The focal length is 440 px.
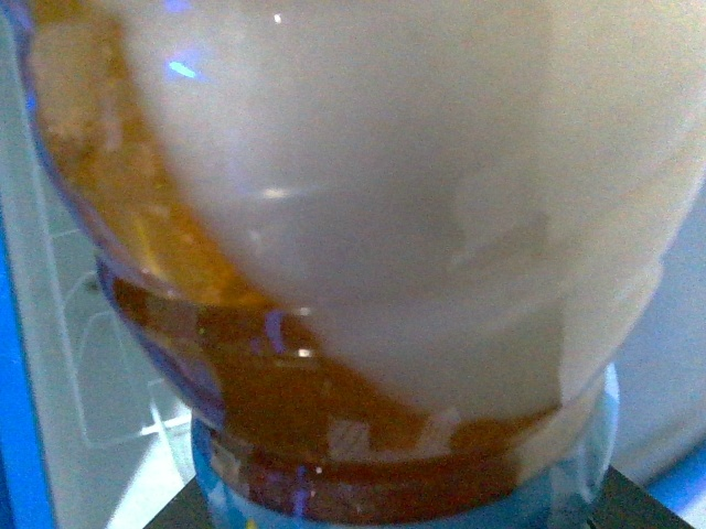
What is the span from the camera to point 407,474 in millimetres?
72

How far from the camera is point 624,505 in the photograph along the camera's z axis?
68 millimetres

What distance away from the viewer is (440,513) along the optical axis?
0.221 feet

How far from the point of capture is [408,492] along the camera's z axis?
0.226 ft

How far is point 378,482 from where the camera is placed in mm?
70

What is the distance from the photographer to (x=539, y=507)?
0.067m
